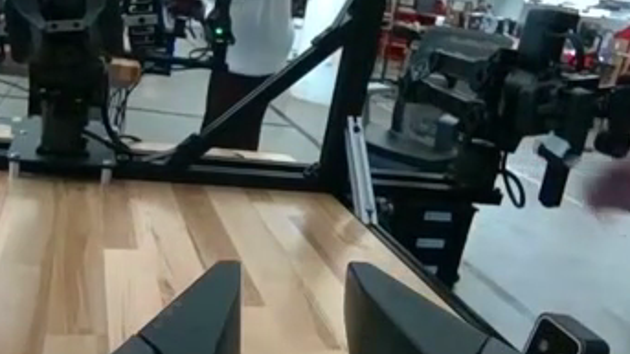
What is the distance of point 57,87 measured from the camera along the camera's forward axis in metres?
0.680

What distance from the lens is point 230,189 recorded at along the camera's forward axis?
78.7 centimetres

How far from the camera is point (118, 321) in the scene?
0.436 m

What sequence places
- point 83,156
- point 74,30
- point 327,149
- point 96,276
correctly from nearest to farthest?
point 96,276 < point 74,30 < point 83,156 < point 327,149

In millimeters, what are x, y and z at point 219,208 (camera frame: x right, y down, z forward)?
(-116, 38, 709)

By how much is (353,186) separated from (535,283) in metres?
2.336

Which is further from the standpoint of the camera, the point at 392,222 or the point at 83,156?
the point at 392,222

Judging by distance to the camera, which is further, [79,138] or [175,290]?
[79,138]

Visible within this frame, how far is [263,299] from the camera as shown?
0.516 m

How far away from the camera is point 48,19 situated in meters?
0.586

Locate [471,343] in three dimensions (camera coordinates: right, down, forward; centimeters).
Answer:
(1.9, 2.1, 7.5)

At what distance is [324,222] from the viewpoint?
733 millimetres

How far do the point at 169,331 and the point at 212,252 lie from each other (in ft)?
1.724

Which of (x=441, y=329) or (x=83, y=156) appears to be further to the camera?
(x=83, y=156)

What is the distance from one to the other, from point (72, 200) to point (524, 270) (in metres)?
2.713

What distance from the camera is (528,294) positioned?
2744mm

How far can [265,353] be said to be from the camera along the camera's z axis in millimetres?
440

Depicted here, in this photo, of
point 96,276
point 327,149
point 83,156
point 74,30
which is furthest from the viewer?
point 327,149

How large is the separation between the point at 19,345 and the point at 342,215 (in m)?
0.466

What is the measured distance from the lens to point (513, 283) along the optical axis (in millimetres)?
2822

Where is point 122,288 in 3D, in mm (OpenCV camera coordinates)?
(-161, 94, 481)

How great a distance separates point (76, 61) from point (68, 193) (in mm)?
151

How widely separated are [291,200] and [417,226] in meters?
0.224
